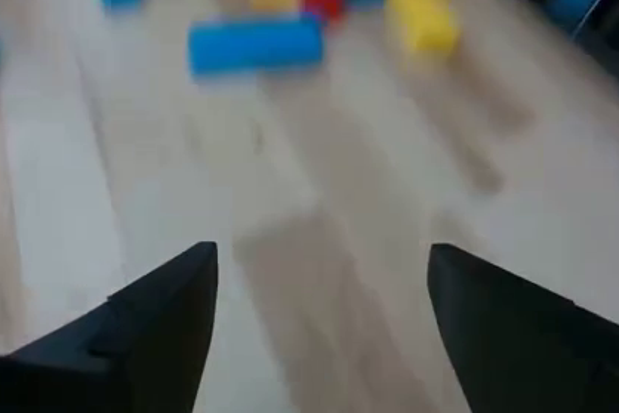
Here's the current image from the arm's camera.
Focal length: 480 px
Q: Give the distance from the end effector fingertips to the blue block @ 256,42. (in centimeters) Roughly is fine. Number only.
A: 19
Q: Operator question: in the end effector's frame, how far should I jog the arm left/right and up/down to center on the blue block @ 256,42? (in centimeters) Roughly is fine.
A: 2 left and 4 up
